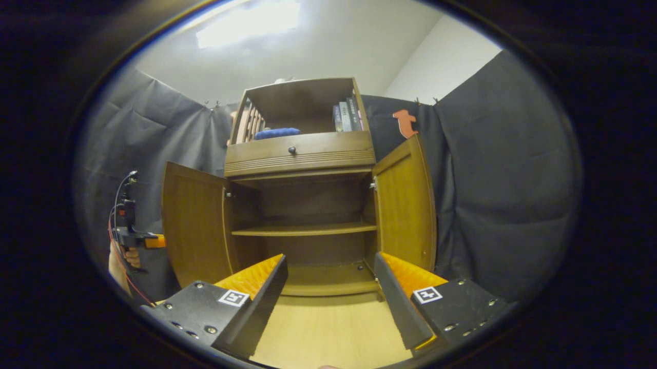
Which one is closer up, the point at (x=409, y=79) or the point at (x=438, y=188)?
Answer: the point at (x=438, y=188)
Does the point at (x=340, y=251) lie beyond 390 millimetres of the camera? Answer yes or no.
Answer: yes
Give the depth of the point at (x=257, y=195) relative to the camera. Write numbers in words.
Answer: eight hundred eleven millimetres
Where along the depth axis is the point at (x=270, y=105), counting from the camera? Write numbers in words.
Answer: eight hundred six millimetres
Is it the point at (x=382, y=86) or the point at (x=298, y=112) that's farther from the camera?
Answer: the point at (x=382, y=86)
